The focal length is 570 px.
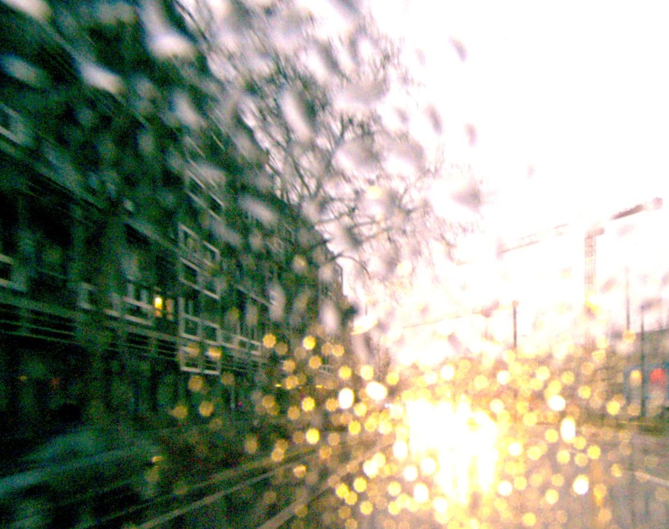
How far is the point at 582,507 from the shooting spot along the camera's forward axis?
7.62 metres

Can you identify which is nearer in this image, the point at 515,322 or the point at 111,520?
the point at 111,520

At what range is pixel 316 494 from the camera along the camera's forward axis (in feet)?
34.6

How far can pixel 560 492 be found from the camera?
29.5 ft

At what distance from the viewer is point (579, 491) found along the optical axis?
8.91 m

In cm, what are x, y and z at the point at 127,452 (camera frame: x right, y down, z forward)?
(-325, 305, 962)

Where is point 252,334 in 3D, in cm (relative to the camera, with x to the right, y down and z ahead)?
(-480, 444, 3733)

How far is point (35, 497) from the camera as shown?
7.41 meters

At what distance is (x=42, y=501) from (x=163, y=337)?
61.0 ft

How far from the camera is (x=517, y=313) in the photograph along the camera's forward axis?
49.9 meters

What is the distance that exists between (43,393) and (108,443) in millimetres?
12142

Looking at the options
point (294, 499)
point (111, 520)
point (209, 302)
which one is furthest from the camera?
point (209, 302)

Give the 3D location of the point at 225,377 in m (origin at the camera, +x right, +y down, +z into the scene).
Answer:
(-6.30, 6.85, 35.83)

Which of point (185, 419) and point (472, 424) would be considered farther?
point (472, 424)

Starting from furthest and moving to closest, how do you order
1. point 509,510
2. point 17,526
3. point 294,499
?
point 294,499, point 509,510, point 17,526

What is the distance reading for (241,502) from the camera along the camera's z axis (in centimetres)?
997

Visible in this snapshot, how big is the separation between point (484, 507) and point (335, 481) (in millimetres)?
4988

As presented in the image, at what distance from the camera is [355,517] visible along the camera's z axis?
8.12m

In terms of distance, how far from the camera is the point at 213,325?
3146cm

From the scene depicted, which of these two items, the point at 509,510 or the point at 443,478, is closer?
the point at 509,510

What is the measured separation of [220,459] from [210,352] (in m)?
17.1

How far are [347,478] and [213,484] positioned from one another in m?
2.86

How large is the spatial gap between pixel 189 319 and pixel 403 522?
73.7 feet
